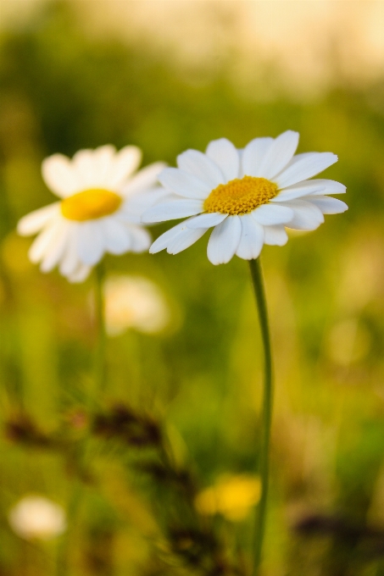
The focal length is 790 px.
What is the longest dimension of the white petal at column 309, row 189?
about 0.015 m
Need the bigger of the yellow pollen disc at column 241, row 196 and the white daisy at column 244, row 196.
the white daisy
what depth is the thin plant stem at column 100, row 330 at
about 0.188 m
